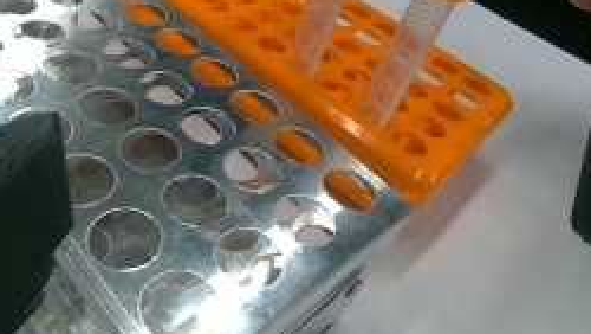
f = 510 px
Query: From this vantage point, how far off is the point at (126, 150) (centimeters)? Number only.
Result: 15.3
Query: Give the depth of the point at (391, 3) relative to the camera. Answer in centimeters. Number only.
Result: 48.4
Query: what is distance of the point at (143, 259) to the camera
Answer in centimeters. Number only.
Result: 13.0
Query: Out of the point at (306, 174) and the point at (41, 152), which one is the farther away?
Result: point at (306, 174)
Query: Checking: how far is the point at (336, 207) from my camera right now (centimeters)? Number only.
Result: 16.5
Query: Under 5.2 cm from the camera, the point at (10, 145)?
Result: no
